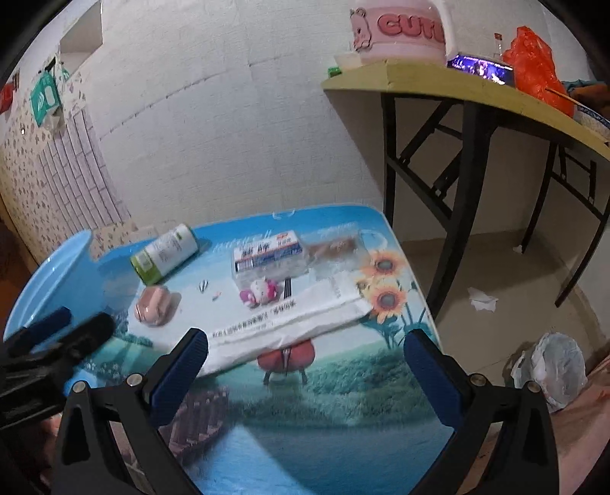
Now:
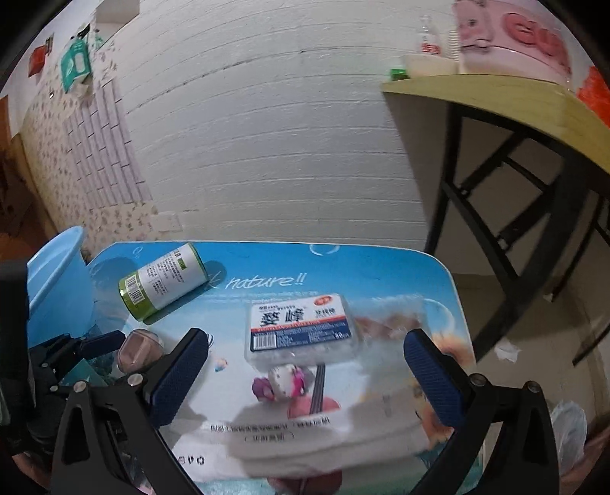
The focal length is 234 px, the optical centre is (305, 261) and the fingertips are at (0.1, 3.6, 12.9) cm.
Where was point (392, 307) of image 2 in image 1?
[333, 234]
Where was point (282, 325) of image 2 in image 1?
[255, 254]
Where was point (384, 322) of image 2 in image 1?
[328, 244]
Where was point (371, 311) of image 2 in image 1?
[318, 239]
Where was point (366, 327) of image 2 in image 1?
[316, 249]
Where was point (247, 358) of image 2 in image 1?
[234, 278]
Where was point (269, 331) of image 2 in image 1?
[247, 259]
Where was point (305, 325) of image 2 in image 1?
[271, 251]
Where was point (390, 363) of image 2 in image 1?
[337, 269]
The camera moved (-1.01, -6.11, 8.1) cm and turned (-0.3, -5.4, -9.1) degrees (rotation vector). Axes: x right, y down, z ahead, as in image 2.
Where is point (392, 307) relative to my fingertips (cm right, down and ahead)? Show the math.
Match in image 1: (333, 234)
Lens distortion: small
With the camera's turn undone = (333, 234) rotated by (0.3, 5.4, 9.1) degrees = (360, 239)
Parallax in y = 239 - 307 = -68 px
Pixels from centre = 239 - 261 = -22 px
Depth = (focal length * move down - pixels from centre * move ahead) / parallax = (234 * (-6.11) - (-22) * 8.1) / (-68) = (-1429.74 - (-178.2)) / (-68) = -1251.54 / (-68) = 18.4 cm
Right of the camera ~ 7.3 cm
Down from the camera ~ 3.8 cm
Offset = (right, down, depth) - fingertips = (7.3, 3.8, 18.4) - (0.1, 3.6, 12.9) = (7.2, 0.2, 5.5) cm
Between the fingers? no
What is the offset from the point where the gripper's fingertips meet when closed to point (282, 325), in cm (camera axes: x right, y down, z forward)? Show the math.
Match in image 1: (255, 254)
Lens distortion: small
With the camera's turn undone = (255, 254) rotated by (0.3, 5.4, 9.1) degrees = (279, 247)
Parallax in y = 247 - 325 = -78 px
Pixels from centre = 247 - 261 = -14 px
Depth = (focal length * move down - pixels from centre * move ahead) / parallax = (234 * (-6.11) - (-14) * 8.1) / (-78) = (-1429.74 - (-113.4)) / (-78) = -1316.34 / (-78) = 16.9 cm
Right of the camera ~ -1.7 cm
Down from the camera ~ 4.8 cm
Offset = (right, down, depth) - fingertips = (-1.7, 4.8, 16.9) - (0.1, 3.6, 12.9) = (-1.8, 1.2, 4.0) cm
Between the fingers? no
